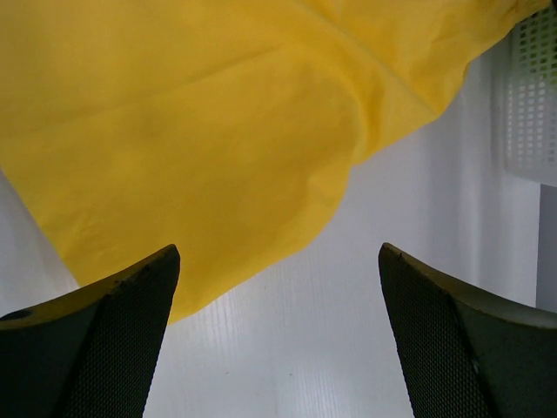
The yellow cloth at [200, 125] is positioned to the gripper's left.
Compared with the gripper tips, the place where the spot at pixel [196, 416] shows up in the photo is lower.
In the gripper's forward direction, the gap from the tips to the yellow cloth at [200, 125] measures 0.10m.
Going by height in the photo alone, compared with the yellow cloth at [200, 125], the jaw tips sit lower.
